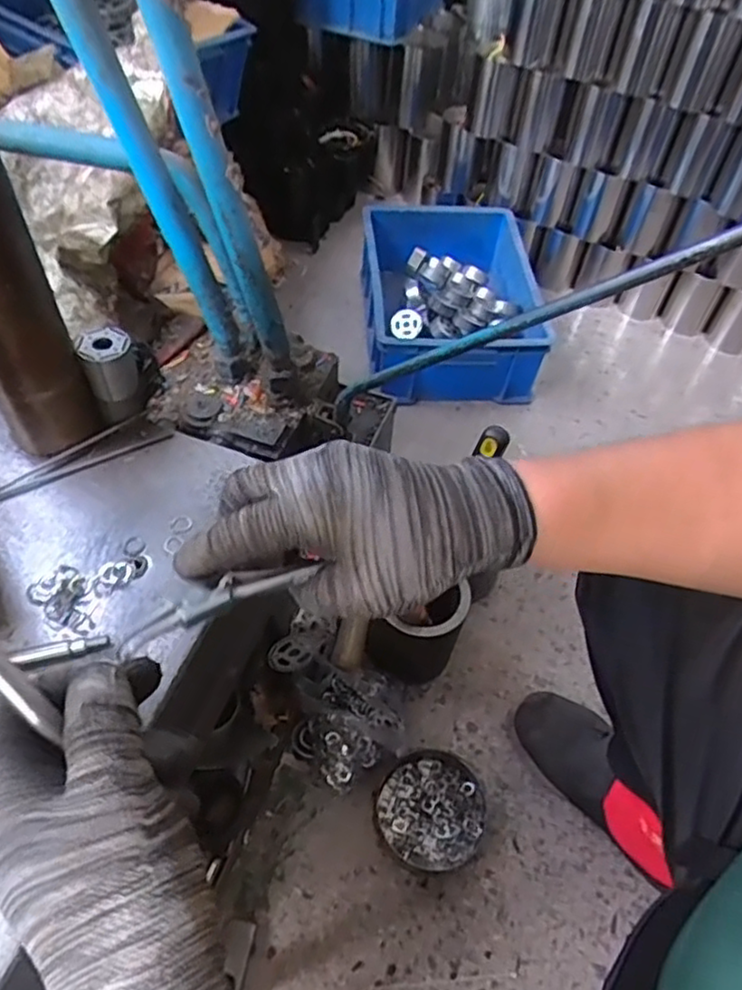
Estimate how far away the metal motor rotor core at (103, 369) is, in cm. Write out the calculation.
Endpoints: (99, 329), (119, 402)
Real span ≈ 5.7 cm
Span in the image = √((119 − 99)² + (402 − 329)²) = 76 px
Focal length ≈ 670 px
Depth = focal length × real span / span in the image = 670 × 5.7 / 76 = 50.2 cm
